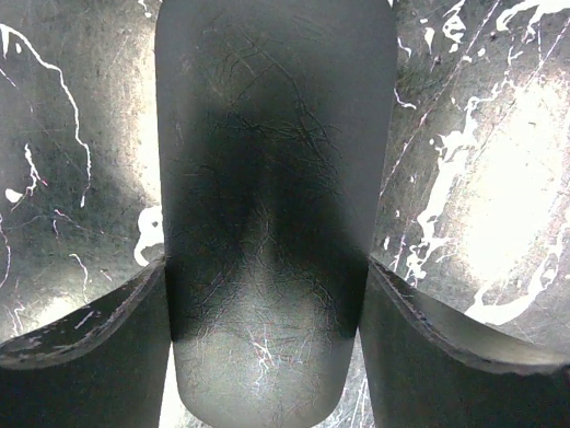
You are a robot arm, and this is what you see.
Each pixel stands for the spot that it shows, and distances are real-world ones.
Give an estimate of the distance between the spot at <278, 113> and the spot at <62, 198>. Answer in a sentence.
I'd say 99mm.
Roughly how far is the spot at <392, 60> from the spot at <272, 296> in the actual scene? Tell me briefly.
approx 74mm
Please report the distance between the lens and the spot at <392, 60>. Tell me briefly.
Approximately 115mm.
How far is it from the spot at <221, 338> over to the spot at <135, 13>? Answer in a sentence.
It comes to 106mm.
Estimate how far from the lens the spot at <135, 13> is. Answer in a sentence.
It's about 131mm away.
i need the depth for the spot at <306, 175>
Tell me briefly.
Roughly 116mm.
